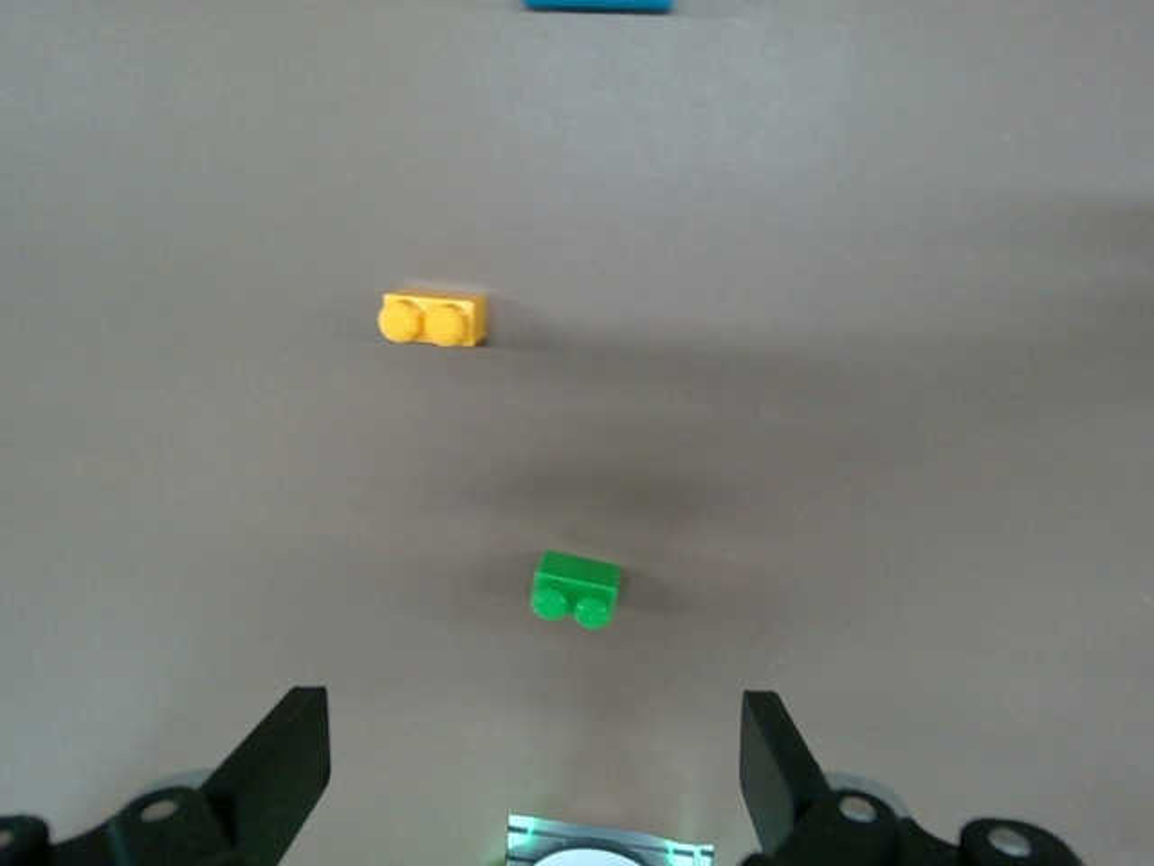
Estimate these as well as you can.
A grasp on the block near [570, 585] requires a jaw opening of about 0.06 m.
Measured from the camera, the block near [570, 585] is 0.52 m away.
